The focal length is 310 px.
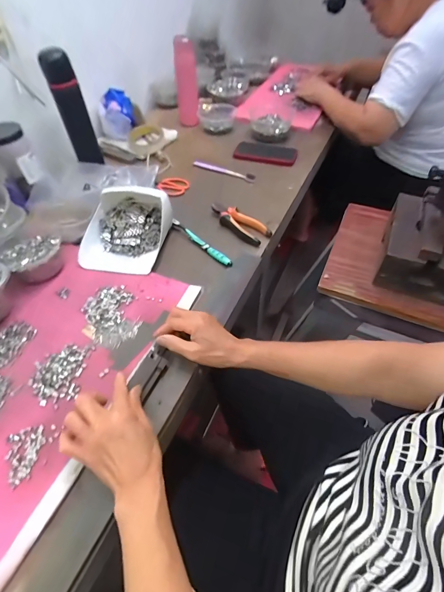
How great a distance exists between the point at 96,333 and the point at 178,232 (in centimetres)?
27.9

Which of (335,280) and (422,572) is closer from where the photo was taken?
(422,572)

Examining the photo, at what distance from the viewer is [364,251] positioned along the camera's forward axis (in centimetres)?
65.6

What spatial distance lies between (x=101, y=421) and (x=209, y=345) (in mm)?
159

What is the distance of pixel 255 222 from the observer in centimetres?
65.7

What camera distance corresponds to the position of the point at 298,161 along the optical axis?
851 mm

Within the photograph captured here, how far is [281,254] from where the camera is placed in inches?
58.02

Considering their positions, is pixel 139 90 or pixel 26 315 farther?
pixel 139 90

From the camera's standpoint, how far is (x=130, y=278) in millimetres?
574

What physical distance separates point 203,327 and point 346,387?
0.213 metres

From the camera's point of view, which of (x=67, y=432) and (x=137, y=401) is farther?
(x=137, y=401)

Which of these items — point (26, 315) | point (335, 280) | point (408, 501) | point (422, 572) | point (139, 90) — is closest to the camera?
point (422, 572)

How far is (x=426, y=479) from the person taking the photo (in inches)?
9.62

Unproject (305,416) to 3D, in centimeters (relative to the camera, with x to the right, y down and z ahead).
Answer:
(15.2, 21.9, 56.7)

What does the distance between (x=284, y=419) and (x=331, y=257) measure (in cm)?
33.6

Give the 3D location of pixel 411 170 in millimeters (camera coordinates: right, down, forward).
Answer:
(631, -420, 1043)

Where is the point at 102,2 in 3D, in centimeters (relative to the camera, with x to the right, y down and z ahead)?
(-46.6, -114.6, 121.9)

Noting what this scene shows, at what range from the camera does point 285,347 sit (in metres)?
0.448

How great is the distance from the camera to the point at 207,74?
1092mm

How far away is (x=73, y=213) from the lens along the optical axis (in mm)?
663

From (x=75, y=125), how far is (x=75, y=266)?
0.394 metres

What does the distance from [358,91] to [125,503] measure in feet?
4.950

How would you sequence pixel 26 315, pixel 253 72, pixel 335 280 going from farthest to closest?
1. pixel 253 72
2. pixel 335 280
3. pixel 26 315
